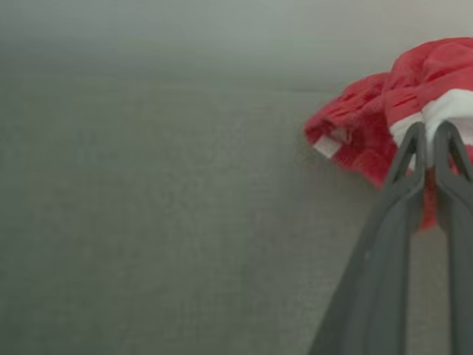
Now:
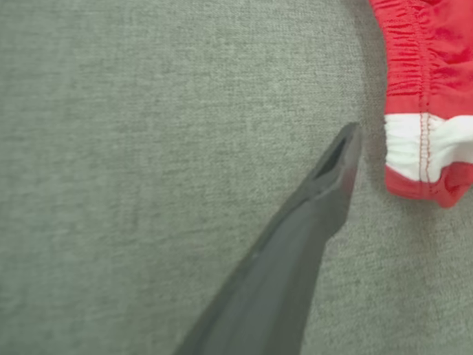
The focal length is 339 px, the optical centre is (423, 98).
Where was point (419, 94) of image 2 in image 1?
moved
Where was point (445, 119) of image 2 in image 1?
moved
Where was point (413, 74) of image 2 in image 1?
moved
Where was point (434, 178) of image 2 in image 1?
moved
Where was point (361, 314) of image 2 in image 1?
out of view
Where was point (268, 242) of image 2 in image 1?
on the gripper
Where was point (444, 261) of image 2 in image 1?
out of view
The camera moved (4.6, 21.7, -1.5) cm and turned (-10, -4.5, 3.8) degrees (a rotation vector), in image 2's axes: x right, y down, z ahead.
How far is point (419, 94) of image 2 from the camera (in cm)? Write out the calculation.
Match in image 1: it moved, so can't triangulate
Depth by eye ~ 12.1 cm
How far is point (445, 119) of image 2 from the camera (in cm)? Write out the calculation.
Match in image 1: it moved, so can't triangulate
Depth by eye ~ 11.9 cm
